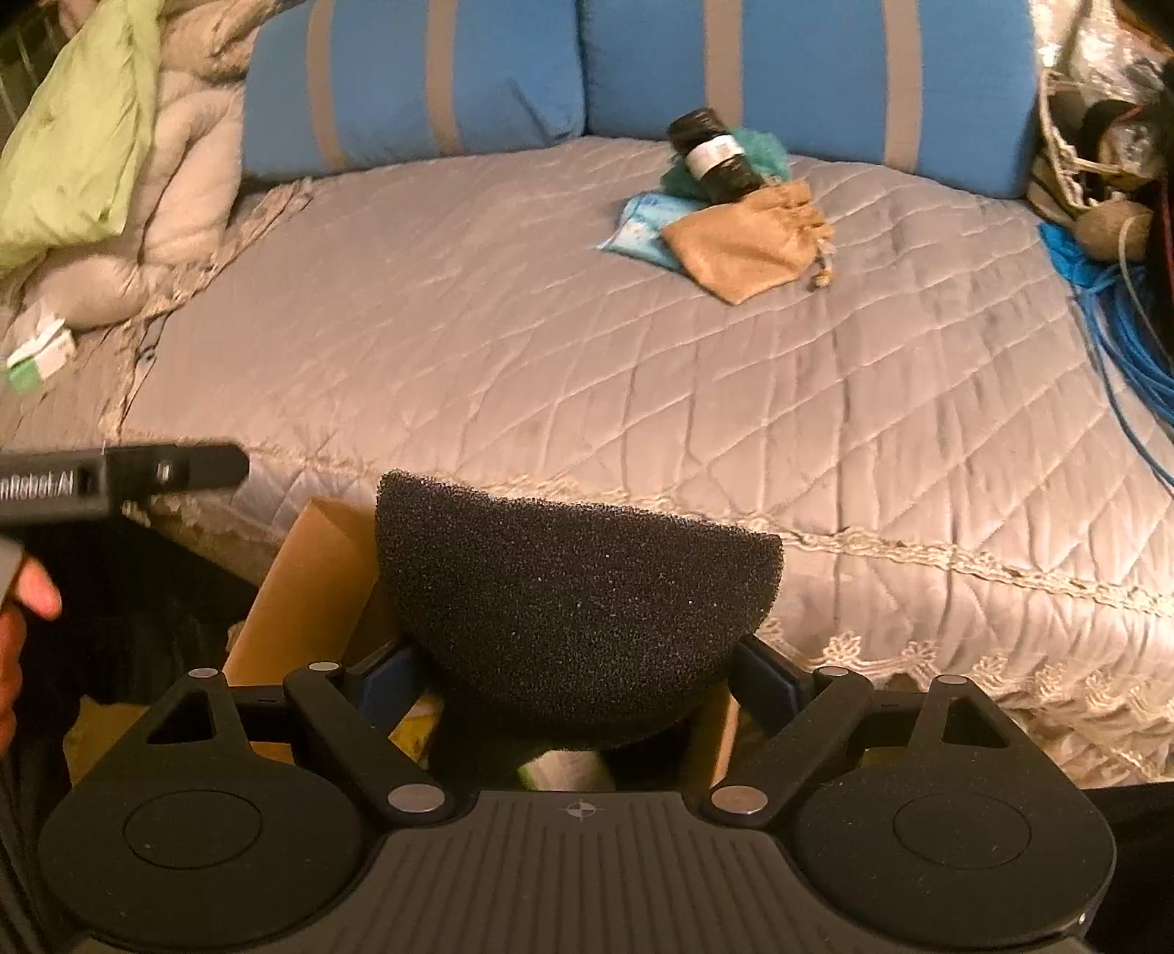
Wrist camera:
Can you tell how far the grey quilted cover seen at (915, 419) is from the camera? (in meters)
0.282 m
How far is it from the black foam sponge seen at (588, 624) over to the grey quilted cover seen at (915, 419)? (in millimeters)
264 mm
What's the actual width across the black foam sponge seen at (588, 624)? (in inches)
2.3 in
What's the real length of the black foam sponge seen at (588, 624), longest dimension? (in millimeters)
85 mm
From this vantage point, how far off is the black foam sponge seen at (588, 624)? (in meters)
0.127 m
